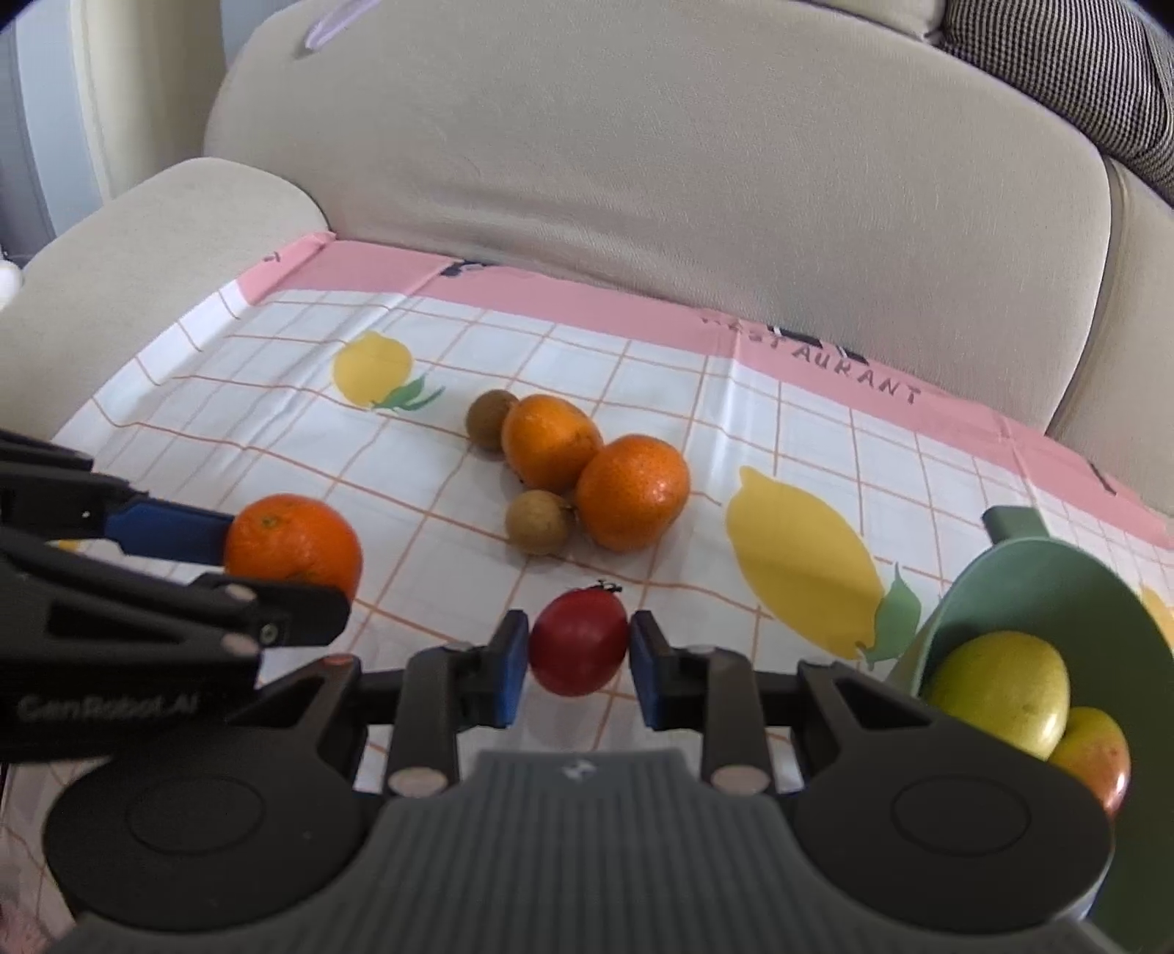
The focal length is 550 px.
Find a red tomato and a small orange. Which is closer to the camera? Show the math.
Red tomato: at (580, 634), depth ≈ 13.6 cm
Small orange: at (629, 494), depth ≈ 20.6 cm
Depths: 13.6 < 20.6
Answer: red tomato
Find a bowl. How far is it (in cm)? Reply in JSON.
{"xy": [1033, 584], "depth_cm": 15.7}
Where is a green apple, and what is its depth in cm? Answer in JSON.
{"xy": [1004, 684], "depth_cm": 14.0}
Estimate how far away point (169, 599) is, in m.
0.081
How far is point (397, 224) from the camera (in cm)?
46.4
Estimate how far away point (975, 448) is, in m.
0.314
